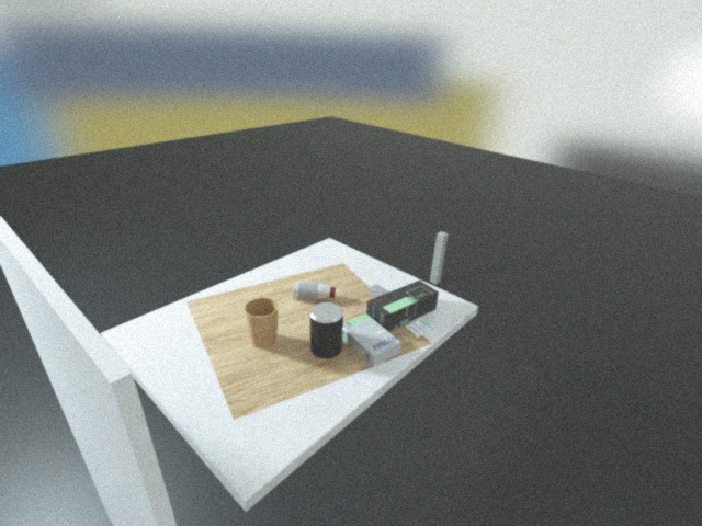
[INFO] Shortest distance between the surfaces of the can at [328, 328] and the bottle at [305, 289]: 0.149 m
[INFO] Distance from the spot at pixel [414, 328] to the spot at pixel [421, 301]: 0.073 m
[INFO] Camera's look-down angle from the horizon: 29°
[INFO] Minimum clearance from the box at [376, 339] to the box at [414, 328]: 0.071 m
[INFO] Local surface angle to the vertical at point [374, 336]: 90°
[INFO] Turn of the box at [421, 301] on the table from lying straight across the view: 37°
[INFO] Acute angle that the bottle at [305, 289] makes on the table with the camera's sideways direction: 4°
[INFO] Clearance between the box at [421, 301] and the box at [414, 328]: 0.012 m
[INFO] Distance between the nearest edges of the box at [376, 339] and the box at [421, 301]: 0.014 m
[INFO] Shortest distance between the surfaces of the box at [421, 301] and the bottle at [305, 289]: 0.109 m
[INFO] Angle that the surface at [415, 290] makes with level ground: 0°
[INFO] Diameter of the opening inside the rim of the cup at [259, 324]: 0.071 m
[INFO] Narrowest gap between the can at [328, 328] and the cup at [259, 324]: 0.076 m
